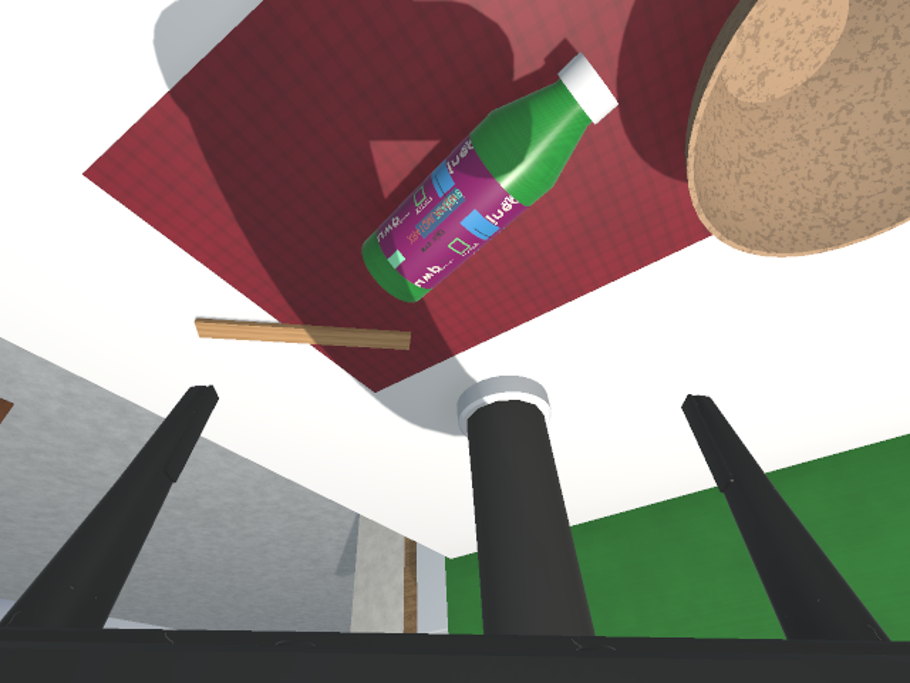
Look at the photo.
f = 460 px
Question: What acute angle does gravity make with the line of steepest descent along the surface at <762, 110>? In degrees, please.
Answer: 38

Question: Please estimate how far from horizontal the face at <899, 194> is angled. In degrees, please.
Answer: 68

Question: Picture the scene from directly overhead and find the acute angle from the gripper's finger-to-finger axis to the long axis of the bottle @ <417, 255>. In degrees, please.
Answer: 46

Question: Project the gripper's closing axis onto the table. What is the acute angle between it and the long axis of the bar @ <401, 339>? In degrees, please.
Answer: 8

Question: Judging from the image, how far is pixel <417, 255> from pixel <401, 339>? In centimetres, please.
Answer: 12.4

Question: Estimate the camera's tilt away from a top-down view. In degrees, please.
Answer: 47

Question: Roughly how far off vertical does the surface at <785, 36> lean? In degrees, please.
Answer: 90

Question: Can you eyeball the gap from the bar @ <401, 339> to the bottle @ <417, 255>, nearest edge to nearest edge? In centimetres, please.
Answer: 6.8

